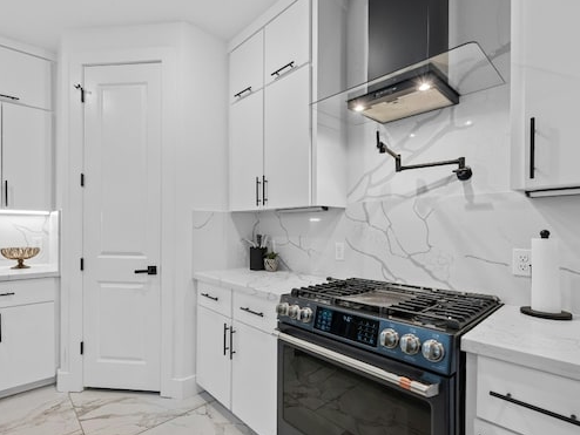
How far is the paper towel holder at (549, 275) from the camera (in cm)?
135.0
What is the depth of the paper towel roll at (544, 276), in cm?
135.1
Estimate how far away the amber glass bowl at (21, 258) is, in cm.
279.2
